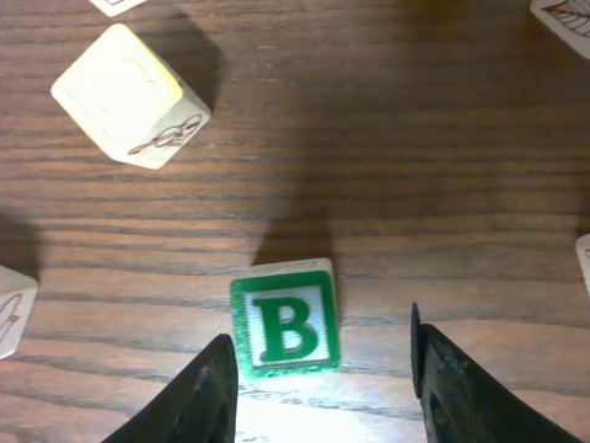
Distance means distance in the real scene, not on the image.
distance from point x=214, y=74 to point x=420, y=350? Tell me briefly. The distance separating point x=214, y=74 and point x=420, y=350 is roughly 0.117 meters.
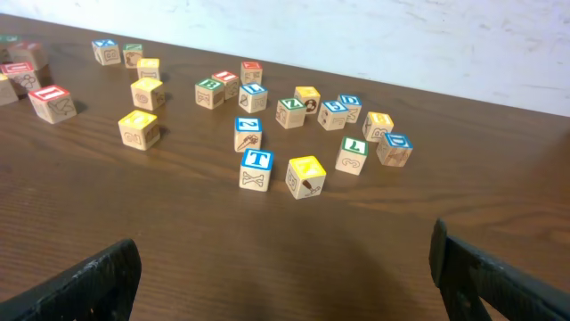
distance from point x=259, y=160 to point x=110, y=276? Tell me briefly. The distance separating point x=259, y=160 and point x=110, y=276 is roughly 0.214 meters.
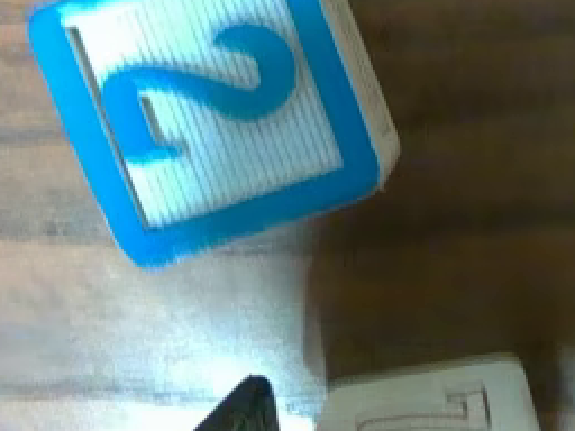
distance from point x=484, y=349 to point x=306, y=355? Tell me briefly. The distance separating point x=484, y=349 and point x=306, y=355 is roughly 0.027 meters.
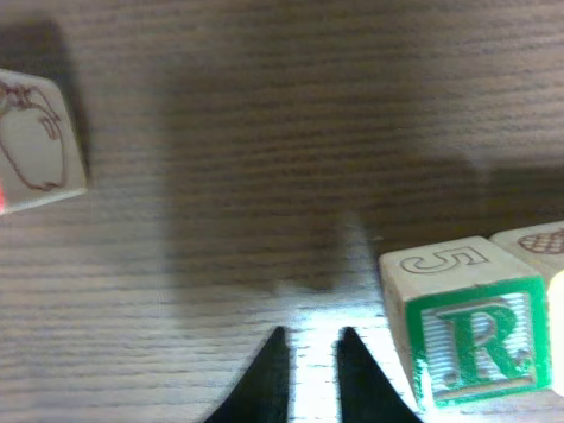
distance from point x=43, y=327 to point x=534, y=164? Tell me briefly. The distance separating point x=43, y=327 and point x=534, y=164 is roughly 0.149 meters.
